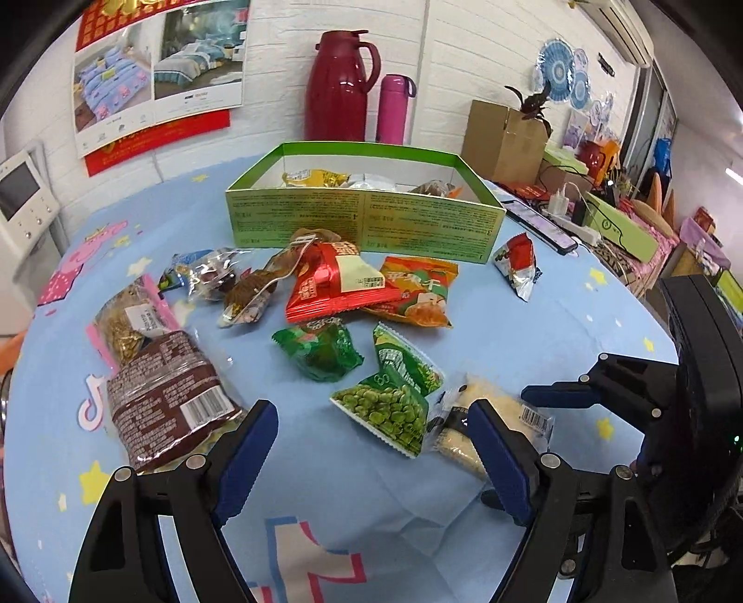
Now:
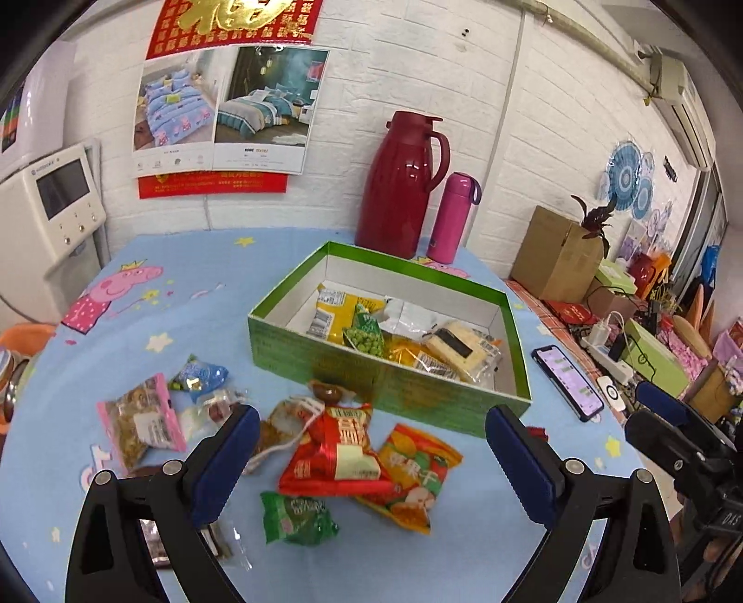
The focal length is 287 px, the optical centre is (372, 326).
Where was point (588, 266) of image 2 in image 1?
[534, 148]
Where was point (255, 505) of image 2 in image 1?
[265, 355]
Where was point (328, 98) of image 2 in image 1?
[256, 36]
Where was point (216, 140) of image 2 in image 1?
[156, 97]
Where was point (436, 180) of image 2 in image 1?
[371, 82]
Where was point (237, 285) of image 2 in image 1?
[203, 205]
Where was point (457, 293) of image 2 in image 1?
[412, 162]
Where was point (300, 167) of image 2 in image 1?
[240, 100]
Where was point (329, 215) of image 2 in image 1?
[274, 137]
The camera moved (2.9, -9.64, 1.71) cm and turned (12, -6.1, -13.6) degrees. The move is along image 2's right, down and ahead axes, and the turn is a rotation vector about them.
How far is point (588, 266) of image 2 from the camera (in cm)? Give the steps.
Match in image 1: (534, 148)
Lens distortion: too large to triangulate
Estimated depth ~ 69.5 cm
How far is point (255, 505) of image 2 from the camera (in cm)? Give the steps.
Match in image 1: (265, 355)
Lens distortion: too large to triangulate
Estimated depth ~ 18.1 cm
